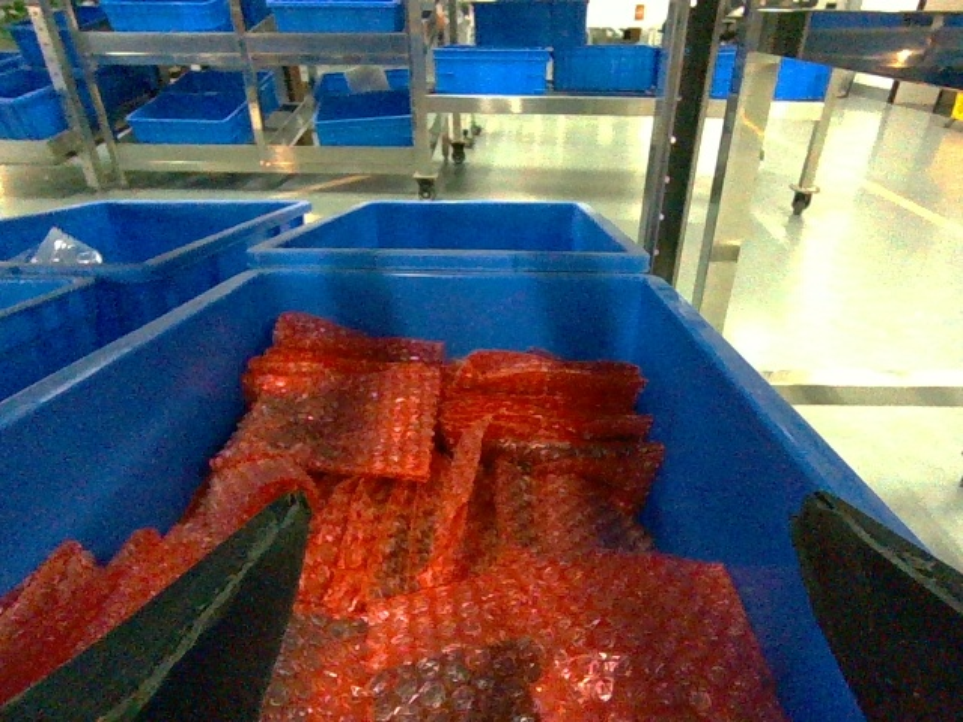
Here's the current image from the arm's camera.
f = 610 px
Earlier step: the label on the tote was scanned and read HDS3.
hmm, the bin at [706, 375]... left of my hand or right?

Looks like right.

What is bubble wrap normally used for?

Cushioning fragile items

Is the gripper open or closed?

The gripper is open.

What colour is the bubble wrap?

Red

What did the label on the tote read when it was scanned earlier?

The label read HDS3.

